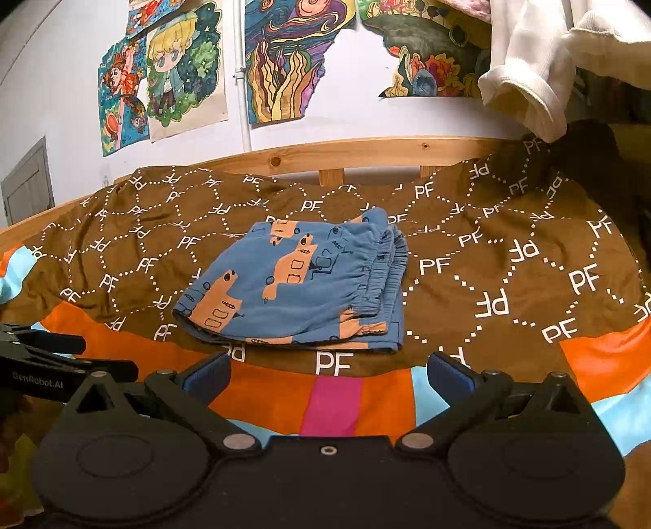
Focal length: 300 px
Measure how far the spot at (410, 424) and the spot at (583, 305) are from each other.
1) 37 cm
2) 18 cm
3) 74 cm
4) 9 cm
2
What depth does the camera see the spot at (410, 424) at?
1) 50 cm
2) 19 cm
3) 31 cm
2
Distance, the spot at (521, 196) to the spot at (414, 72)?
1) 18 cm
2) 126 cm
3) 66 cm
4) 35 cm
4
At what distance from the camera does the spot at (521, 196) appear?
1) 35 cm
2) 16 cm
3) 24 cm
1
